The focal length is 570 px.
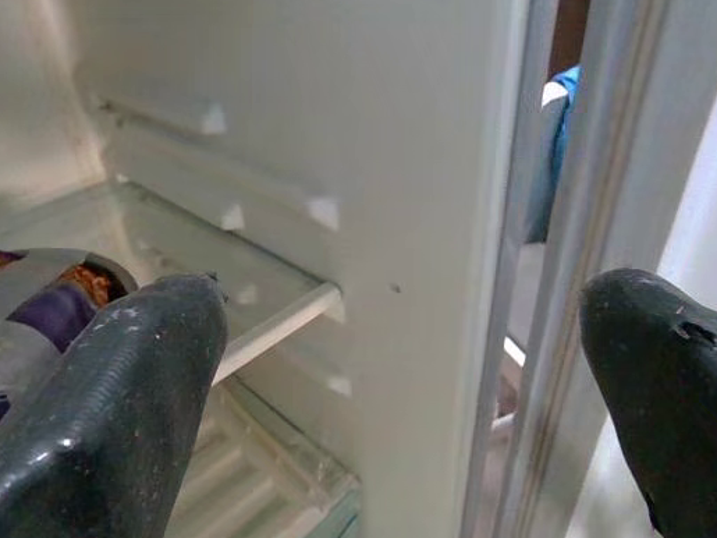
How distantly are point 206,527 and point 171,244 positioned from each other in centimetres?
20.6

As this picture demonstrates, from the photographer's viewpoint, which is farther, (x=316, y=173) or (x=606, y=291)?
(x=316, y=173)

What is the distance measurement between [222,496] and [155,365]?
0.372 m

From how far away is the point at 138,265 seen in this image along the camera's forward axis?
0.503 metres

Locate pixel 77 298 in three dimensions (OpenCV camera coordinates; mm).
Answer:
(-134, 14, 270)

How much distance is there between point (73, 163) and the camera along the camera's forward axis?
0.454 meters

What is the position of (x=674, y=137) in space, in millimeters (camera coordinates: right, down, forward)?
(102, -43, 179)

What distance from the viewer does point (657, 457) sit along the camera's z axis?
0.253ft

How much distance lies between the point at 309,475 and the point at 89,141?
309 millimetres

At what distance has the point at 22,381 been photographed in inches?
9.25

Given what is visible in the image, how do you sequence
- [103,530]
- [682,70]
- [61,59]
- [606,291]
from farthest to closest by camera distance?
[61,59], [682,70], [606,291], [103,530]

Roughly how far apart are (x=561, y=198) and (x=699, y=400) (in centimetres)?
15.8

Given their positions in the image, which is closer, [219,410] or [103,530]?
[103,530]

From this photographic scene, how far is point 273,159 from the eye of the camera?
30.4 cm

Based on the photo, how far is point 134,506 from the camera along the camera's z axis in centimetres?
6.6

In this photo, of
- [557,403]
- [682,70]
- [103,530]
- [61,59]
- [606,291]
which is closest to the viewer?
[103,530]

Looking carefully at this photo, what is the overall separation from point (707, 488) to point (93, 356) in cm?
7.4

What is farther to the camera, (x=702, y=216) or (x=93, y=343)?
(x=702, y=216)

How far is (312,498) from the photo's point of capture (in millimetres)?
410

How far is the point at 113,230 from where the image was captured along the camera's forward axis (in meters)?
0.485

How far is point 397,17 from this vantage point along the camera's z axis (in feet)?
0.688

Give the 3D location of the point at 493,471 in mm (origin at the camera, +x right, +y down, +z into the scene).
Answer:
(84, 125, 347)

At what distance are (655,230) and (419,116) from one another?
0.098 m
